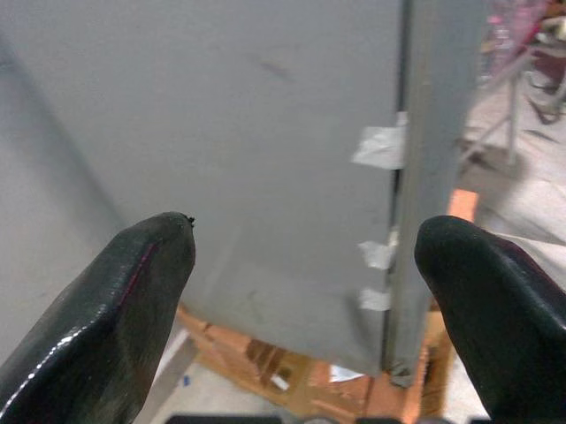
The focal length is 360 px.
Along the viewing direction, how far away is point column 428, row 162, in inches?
10.6 in
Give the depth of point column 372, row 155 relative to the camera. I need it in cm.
28.3 cm
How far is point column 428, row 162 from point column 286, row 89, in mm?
121 mm
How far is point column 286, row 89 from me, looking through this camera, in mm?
277 mm
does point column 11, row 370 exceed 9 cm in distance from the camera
no
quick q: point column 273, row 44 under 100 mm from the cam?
no
